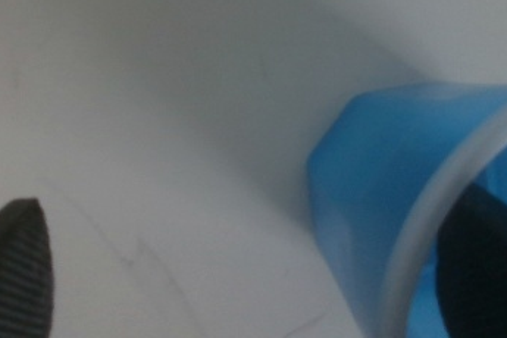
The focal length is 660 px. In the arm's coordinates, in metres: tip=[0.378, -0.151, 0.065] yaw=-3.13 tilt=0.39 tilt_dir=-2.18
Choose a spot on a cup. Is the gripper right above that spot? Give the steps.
Cup: pixel (378, 168)
Spot straight below the gripper: (217, 210)
Offset right in the picture ≈ 0.034 m
Offset up in the picture ≈ 0.009 m
Picture right, in the arm's axes = (cos(yaw), sin(yaw)) = (cos(-3.13), sin(-3.13)) = (-1.000, -0.012)
Picture up, in the arm's axes = (-sin(yaw), cos(yaw)) = (0.012, -1.000)
Move = offset right * picture right + offset up * picture up = 0.034 * (-1.000, -0.012) + 0.009 * (0.012, -1.000) = (-0.034, -0.009) m
Goal = tip + move = (0.378, -0.151) + (-0.034, -0.009) = (0.344, -0.160) m
Length of the move = sqrt((-0.034)^2 + (-0.009)^2) = 0.035 m
Lined up (within 0.02 m)? 0.035 >= 0.02, so no
